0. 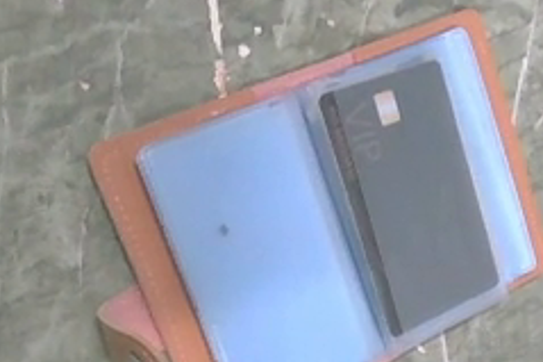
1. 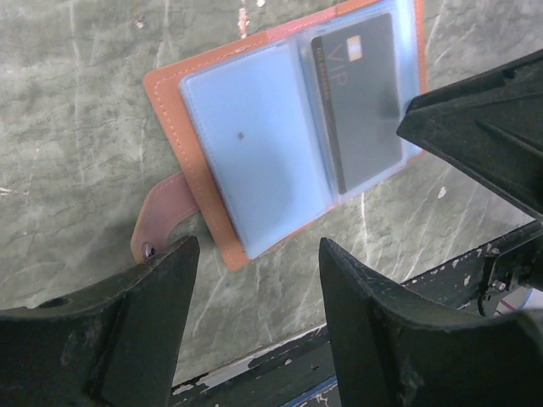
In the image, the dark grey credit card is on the right.
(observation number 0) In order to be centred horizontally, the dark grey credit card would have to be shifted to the left.
